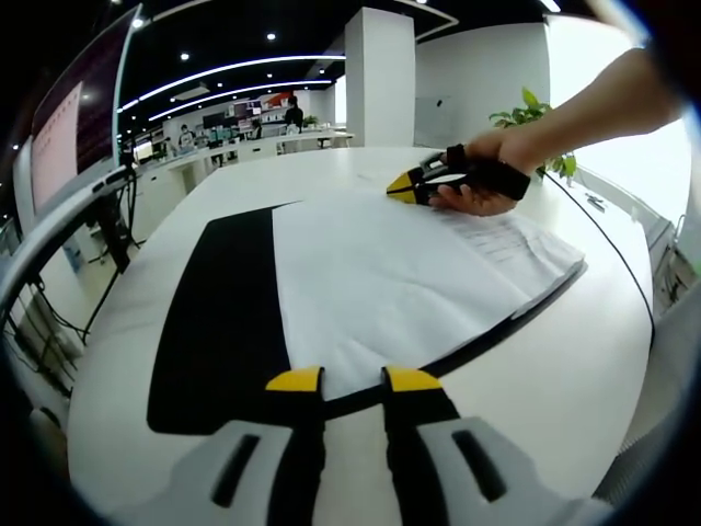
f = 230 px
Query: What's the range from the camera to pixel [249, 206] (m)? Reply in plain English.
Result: 0.357 meters from the camera.
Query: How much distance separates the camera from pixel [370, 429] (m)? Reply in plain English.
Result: Maybe 0.095 meters.
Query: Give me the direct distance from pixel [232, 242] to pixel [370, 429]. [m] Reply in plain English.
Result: They're about 0.247 meters apart.
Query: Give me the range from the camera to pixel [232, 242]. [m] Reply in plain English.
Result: Roughly 0.253 meters from the viewpoint.
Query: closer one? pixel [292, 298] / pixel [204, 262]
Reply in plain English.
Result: The closer one is pixel [292, 298].
